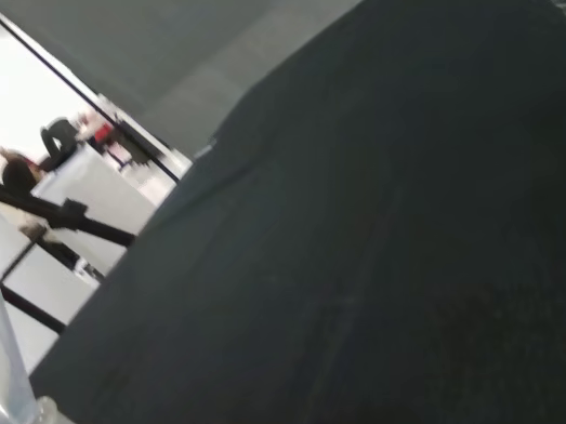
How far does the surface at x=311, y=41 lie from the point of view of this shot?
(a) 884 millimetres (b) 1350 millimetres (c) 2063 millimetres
(a) 884 millimetres

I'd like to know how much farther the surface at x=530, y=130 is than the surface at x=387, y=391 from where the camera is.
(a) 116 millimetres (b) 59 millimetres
(b) 59 millimetres

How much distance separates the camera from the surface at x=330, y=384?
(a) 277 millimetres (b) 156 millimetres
(a) 277 millimetres

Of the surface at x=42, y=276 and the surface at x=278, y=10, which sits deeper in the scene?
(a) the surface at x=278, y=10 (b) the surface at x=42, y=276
(b) the surface at x=42, y=276

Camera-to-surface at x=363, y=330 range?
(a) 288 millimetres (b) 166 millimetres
(a) 288 millimetres

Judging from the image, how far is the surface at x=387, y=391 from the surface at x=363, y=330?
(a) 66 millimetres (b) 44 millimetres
(b) 44 millimetres

